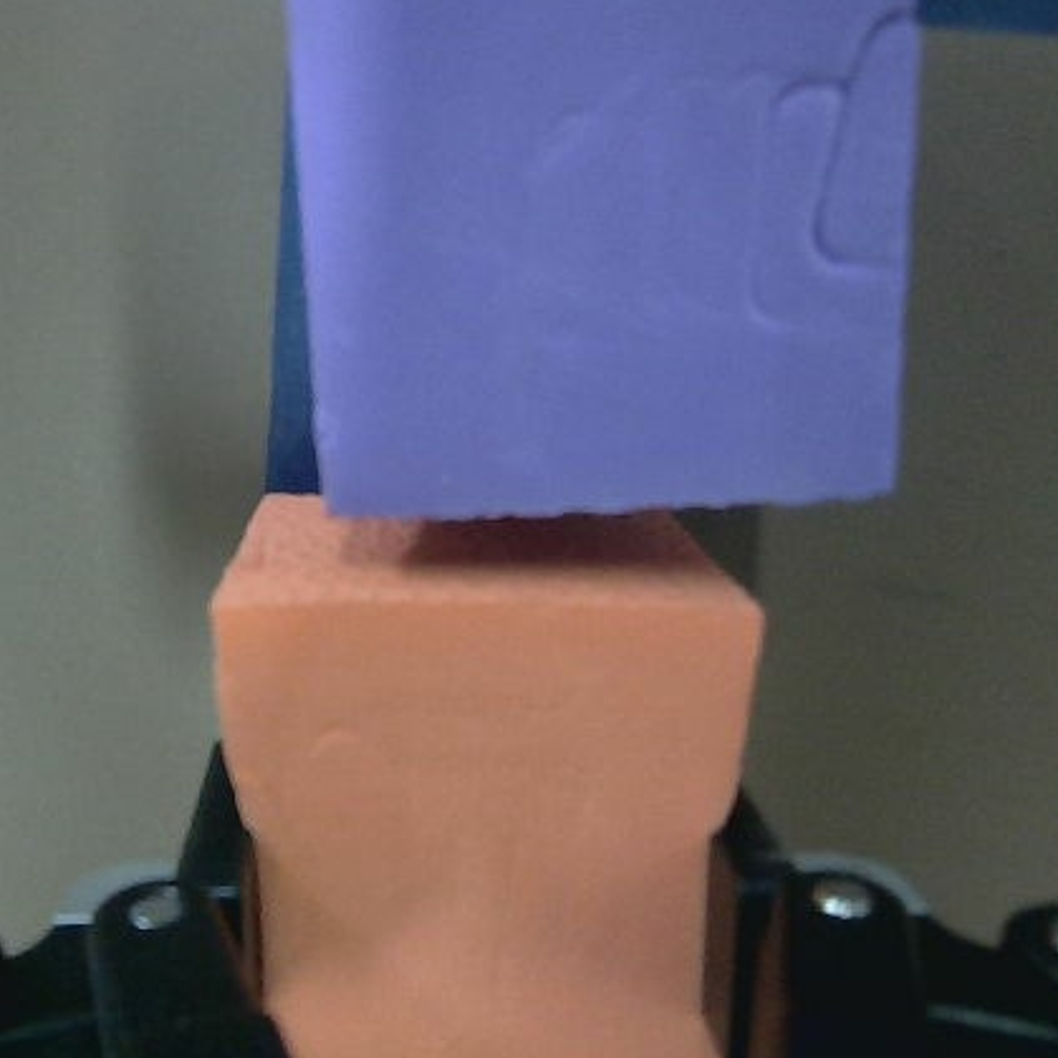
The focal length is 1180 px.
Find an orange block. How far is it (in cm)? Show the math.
Pixel: (481, 718)
Endpoints: (241, 805), (712, 829)
Size in pixels = sqrt((712 - 241)^2 + (829 - 805)^2) = 472 px
Physical size ≈ 5.0 cm
Depth = focal length * physical size / size in pixels = 1180 * 5.0 / 472 = 12.5 cm
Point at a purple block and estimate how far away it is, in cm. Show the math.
Pixel: (604, 142)
Endpoints: (304, 213), (907, 213)
Size in pixels = 907 - 304 = 603 px
Physical size ≈ 5.7 cm
Depth = focal length * physical size / size in pixels = 1180 * 5.7 / 603 = 11.2 cm
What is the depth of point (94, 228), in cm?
17.7
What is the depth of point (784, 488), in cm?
11.7
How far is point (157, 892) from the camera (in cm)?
11.3
